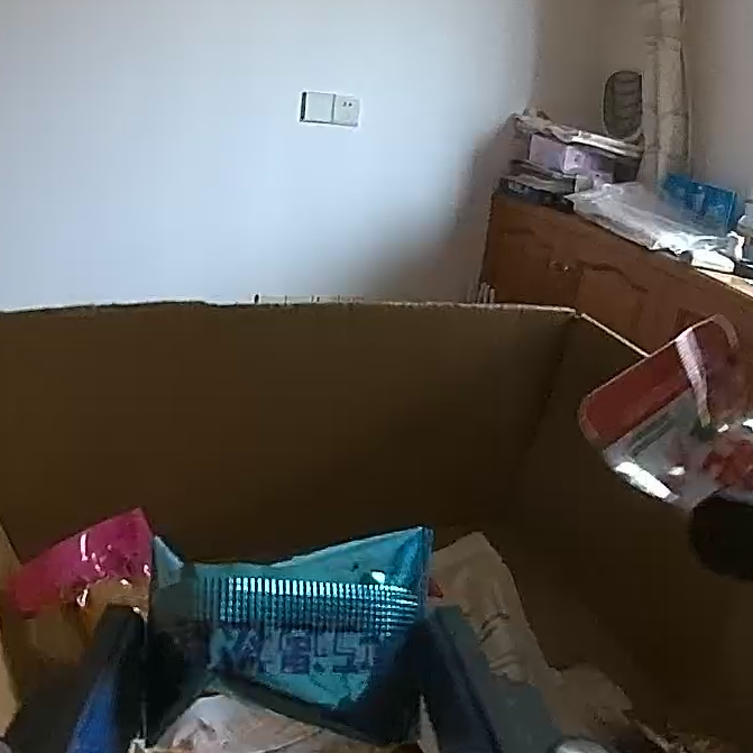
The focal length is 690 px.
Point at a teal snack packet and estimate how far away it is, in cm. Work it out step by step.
Position in the image: (304, 635)
Opposite edges: (151, 623), (405, 636)
Size in the image = sqrt((405 - 151)^2 + (636 - 623)^2) = 254 px
True size: about 4.2 cm
Depth = focal length * true size / size in the image = 690 * 4.2 / 254 = 11.4 cm
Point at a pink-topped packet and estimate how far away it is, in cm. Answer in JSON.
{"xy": [80, 568], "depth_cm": 23.9}
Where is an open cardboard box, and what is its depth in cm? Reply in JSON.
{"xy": [248, 400], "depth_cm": 28.4}
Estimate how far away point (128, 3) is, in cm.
142.9
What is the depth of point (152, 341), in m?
0.260
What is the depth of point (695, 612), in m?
0.253
